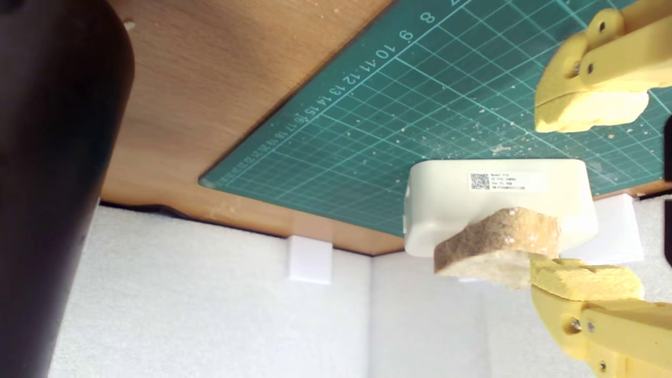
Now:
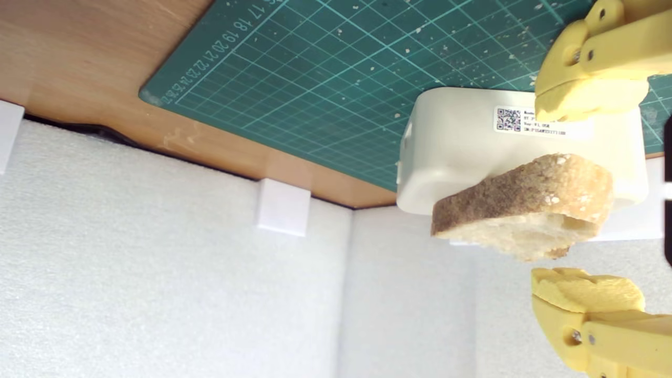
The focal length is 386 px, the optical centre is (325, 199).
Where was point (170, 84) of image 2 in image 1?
[224, 173]
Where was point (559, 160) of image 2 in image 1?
[511, 212]
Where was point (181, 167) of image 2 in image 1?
[223, 232]
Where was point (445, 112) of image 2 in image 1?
[432, 179]
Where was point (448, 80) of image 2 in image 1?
[431, 156]
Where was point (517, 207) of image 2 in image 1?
[488, 247]
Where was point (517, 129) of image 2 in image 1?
[487, 187]
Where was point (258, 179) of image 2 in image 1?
[286, 237]
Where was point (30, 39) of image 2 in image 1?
[120, 150]
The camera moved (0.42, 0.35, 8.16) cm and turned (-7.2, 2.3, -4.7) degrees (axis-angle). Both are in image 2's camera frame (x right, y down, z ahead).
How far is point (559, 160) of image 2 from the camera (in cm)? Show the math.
Same point in image 1: (511, 212)
Lens distortion: small
Corrected for the turn = (511, 212) rotated by (7.2, -2.3, 4.7) degrees = (493, 178)
Disparity in x = 493 - 559 = -66 px
Pixels from centre = 493 - 325 = 168 px
Depth = (focal length × move right - pixels from centre × move ahead) / disparity = (386 × 0.42 - 168 × 8.16) / (-66) = (162.12 - 1370.88) / (-66) = -1208.76 / (-66) = 18.3 cm
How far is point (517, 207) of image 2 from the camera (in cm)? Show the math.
Same point in image 1: (488, 247)
Lens distortion: small
Corrected for the turn = (488, 247) rotated by (7.2, -2.3, 4.7) degrees = (466, 210)
Disparity in x = 466 - 517 = -51 px
Pixels from centre = 466 - 325 = 141 px
Depth = (focal length × move right - pixels from centre × move ahead) / disparity = (386 × 0.42 - 141 × 8.16) / (-51) = (162.12 - 1150.56) / (-51) = -988.44 / (-51) = 19.4 cm
